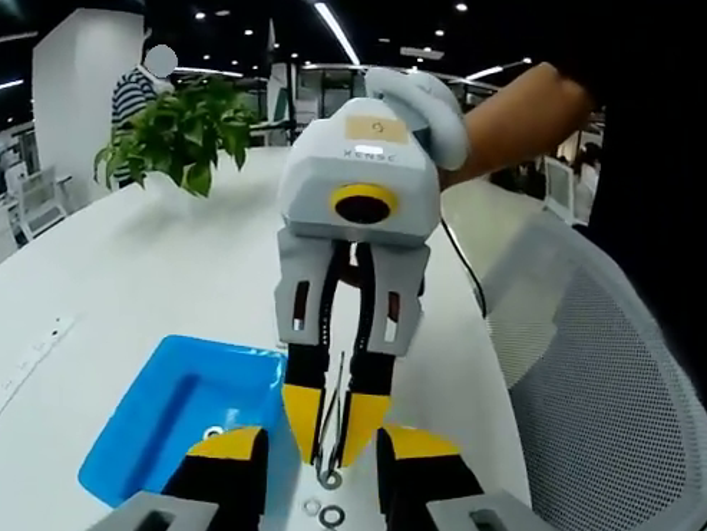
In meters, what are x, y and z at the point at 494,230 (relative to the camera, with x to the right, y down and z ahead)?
(1.470, -0.387, 2.918)

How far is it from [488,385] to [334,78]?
6339 mm

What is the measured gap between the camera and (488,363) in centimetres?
31.3

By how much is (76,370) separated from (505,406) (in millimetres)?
485

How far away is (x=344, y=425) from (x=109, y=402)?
0.834 ft

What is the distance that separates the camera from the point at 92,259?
0.46 m

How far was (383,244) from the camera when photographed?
16.7 cm

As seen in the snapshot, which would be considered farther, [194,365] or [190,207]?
[190,207]

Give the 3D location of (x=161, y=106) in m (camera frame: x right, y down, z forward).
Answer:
(-0.426, -0.382, 0.527)

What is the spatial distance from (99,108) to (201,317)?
128.40 inches

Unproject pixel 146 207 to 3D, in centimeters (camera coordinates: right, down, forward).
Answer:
(-59.7, -18.6, 73.0)

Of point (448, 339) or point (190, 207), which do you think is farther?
point (190, 207)

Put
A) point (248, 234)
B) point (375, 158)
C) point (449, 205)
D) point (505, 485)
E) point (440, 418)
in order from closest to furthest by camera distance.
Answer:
point (375, 158) < point (505, 485) < point (440, 418) < point (248, 234) < point (449, 205)

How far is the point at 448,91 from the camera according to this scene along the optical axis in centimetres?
11.9

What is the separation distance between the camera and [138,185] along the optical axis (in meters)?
0.99

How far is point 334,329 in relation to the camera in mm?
348

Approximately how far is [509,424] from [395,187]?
262 millimetres

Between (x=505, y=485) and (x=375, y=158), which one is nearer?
(x=375, y=158)

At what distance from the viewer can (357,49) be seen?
457.0 centimetres

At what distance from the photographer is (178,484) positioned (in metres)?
0.06

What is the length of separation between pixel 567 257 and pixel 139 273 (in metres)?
0.64

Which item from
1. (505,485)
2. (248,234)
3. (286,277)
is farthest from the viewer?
(248,234)

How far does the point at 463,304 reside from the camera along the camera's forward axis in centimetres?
41.2
